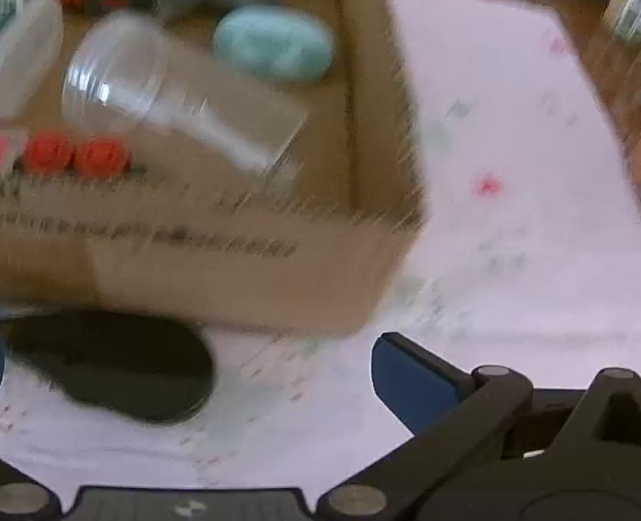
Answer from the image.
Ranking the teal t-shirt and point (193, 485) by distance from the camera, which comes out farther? I don't see a teal t-shirt.
If I'm looking through this camera, how far away is the pale blue egg-shaped case? ~25.0 cm
